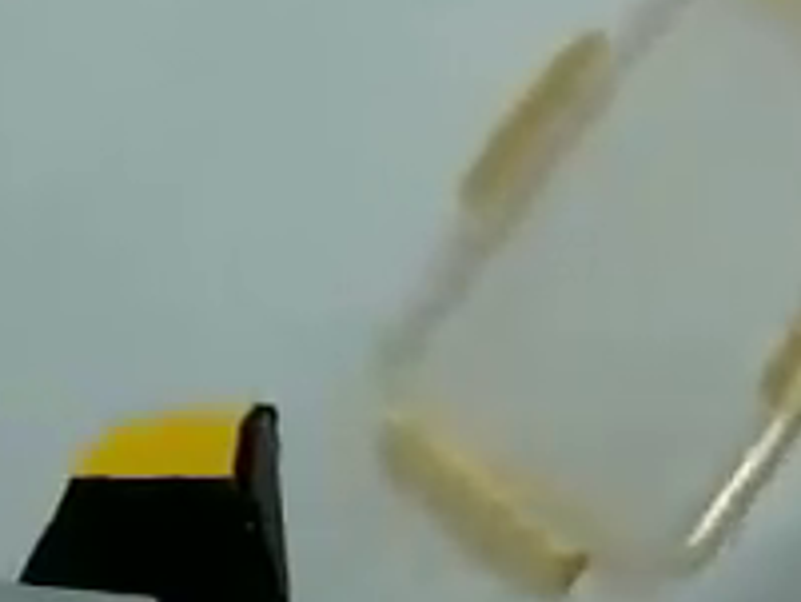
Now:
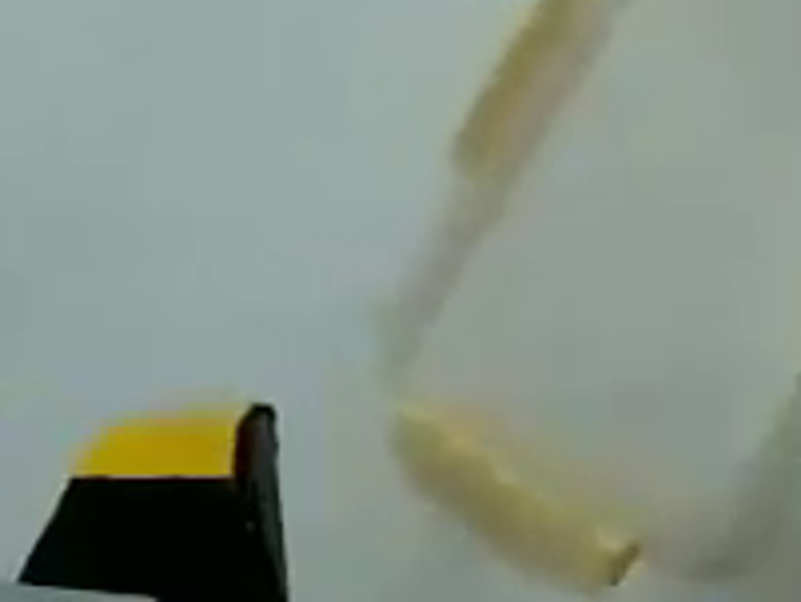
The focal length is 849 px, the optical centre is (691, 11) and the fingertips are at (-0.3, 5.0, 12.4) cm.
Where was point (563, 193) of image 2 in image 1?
[558, 234]
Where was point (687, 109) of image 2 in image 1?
[674, 170]
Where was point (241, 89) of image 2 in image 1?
[272, 114]
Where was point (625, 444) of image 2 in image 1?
[592, 464]
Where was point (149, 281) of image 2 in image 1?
[169, 283]
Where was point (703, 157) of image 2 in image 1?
[683, 213]
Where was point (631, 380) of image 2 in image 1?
[602, 407]
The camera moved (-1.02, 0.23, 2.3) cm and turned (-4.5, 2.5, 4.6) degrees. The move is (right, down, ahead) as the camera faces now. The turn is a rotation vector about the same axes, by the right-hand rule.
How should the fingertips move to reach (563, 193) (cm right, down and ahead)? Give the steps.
Match in image 1: (558, 234)
Lens distortion: small
Without the rotation = (558, 234) rotated by (4.5, -2.5, -4.6) degrees = (538, 177)
Parallax in x = 538 − 563 = -25 px
Pixels from centre = 538 − 691 = -153 px
Depth = (focal length × move right − pixels from centre × move ahead) ÷ parallax = (849 × (-1.02) − (-153) × 2.3) ÷ (-25) = (-865.98 − (-351.9)) ÷ (-25) = -514.08 ÷ (-25) = 20.6 cm
Right of the camera = (x − centre x) × depth ÷ focal length = (563 − 691) × 20.6 ÷ 849 = -3.1 cm
Down from the camera = (y − centre y) × depth ÷ focal length = (193 − 11) × 20.6 ÷ 849 = 4.4 cm
Offset = (right, down, depth) − fingertips = (-3.1, 4.4, 20.6) − (-0.3, 5.0, 12.4) = (-2.8, -0.6, 8.2) cm
Between the fingers? no
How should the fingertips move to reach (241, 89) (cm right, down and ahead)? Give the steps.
Match in image 1: (272, 114)
Lens distortion: too large to triangulate
Estimated depth ≈ 25.0 cm
Right of the camera ≈ -14.8 cm
Down from the camera ≈ 2.6 cm
Offset = (right, down, depth) − fingertips = (-14.8, 2.6, 25.0) − (-0.3, 5.0, 12.4) = (-14.5, -2.4, 12.6) cm
Between the fingers? no
